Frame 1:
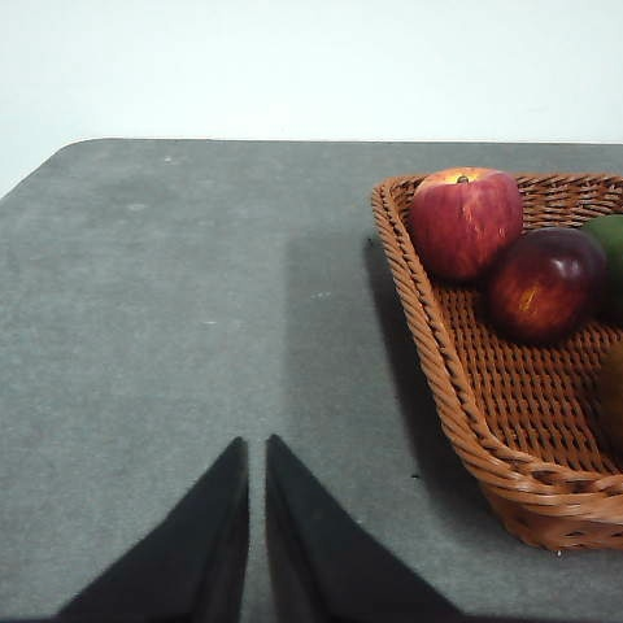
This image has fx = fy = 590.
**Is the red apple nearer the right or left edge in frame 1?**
Right

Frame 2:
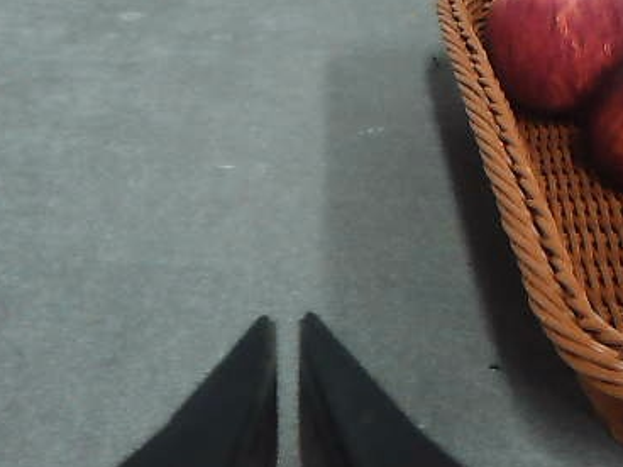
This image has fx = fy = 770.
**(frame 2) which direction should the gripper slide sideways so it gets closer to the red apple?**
Right

